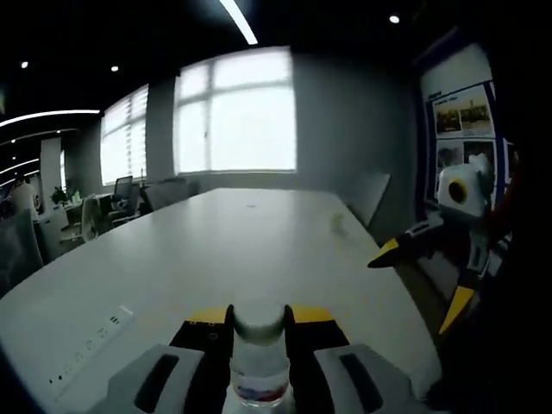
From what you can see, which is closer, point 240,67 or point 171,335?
point 171,335

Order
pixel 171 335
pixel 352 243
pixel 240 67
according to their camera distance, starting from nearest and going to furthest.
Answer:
pixel 171 335 → pixel 352 243 → pixel 240 67

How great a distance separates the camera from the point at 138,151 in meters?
2.481

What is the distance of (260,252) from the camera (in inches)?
19.67

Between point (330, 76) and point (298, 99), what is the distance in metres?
0.506

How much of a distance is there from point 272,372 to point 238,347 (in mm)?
68

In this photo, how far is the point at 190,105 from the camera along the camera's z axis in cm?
203.5

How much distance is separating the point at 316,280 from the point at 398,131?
2122mm

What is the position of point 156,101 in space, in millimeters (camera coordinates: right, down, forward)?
(-1808, -1837, 2060)

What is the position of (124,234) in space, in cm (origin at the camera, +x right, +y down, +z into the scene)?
(-66.1, 7.7, 63.7)

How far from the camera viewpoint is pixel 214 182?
2.256 m

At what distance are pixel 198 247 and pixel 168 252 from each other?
10.1cm

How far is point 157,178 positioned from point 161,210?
191.3cm

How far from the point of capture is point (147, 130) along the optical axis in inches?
88.28

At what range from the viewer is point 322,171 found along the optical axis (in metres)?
1.896

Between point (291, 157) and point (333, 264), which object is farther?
point (291, 157)

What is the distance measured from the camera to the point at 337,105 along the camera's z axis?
1.647 metres

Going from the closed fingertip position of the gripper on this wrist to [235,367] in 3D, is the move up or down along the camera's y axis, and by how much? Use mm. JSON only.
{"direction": "down", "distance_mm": 161}

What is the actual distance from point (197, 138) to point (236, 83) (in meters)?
0.903

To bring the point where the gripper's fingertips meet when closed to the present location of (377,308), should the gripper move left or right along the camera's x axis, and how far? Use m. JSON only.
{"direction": "right", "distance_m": 0.204}

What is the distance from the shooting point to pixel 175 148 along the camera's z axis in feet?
7.329

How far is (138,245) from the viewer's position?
1.766ft

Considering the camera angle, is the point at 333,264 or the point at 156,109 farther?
the point at 156,109

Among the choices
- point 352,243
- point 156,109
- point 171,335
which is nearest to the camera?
point 171,335

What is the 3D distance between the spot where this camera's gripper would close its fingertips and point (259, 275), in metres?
0.290

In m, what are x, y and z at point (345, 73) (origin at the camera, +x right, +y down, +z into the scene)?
(0.863, -1.648, 1.496)

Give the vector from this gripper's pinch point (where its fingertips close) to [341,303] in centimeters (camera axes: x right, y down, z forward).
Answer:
(13.8, 11.3, 17.8)
